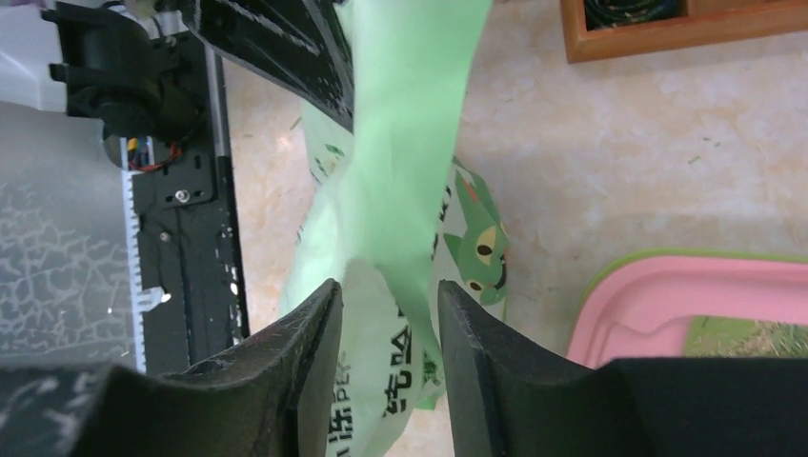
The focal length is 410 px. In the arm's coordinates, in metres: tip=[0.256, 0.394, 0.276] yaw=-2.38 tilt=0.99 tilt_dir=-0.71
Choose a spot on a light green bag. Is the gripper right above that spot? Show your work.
Light green bag: at (382, 167)
Where the gripper would land: (434, 281)
Offset right in the picture ~ -0.002 m
Offset up in the picture ~ 0.042 m
Picture right, in the arm's axes = (cos(yaw), sin(yaw)) = (cos(-2.38), sin(-2.38)) = (-0.724, -0.690)
Picture up, in the arm's axes = (-sin(yaw), cos(yaw)) = (0.690, -0.724)
Move = offset right * picture right + offset up * picture up = -0.002 * (-0.724, -0.690) + 0.042 * (0.690, -0.724) = (0.030, -0.029) m
Goal = tip + move = (0.256, 0.394) + (0.030, -0.029) = (0.286, 0.365) m
Distance to move = sqrt(0.030**2 + (-0.029)**2) = 0.042 m
Lined up (within 0.02 m)? 0.042 >= 0.02, so no
